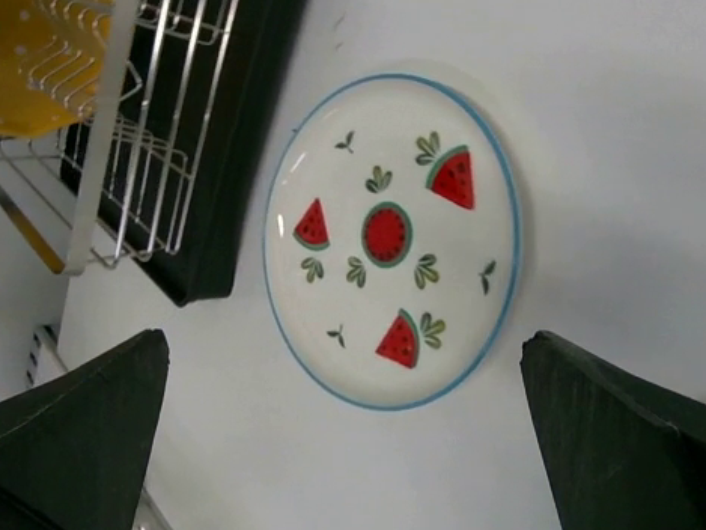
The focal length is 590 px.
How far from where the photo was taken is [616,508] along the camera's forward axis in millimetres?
98

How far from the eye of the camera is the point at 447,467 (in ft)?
1.134

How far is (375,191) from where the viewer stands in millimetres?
372

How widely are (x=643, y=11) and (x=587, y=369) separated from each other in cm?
22.3

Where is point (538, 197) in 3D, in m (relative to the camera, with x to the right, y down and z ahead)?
(0.095, -0.034, 0.303)

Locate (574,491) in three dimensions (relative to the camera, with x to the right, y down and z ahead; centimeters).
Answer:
(4.4, 4.5, 11.7)

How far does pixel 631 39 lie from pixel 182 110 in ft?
1.024

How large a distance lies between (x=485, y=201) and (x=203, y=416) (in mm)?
336

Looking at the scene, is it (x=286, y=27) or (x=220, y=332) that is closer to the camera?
(x=286, y=27)

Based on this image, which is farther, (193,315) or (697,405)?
(193,315)

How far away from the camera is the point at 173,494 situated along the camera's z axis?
1.846ft

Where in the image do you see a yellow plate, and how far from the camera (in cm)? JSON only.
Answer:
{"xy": [9, 21], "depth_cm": 50.2}

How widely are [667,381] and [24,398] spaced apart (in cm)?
25.7

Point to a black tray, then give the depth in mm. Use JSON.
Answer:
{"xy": [258, 71], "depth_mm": 420}

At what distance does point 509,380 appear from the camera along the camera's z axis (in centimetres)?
31.8

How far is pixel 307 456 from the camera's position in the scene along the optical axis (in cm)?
43.0

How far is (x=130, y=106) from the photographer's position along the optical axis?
1.645 ft

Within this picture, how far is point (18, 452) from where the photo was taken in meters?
0.083
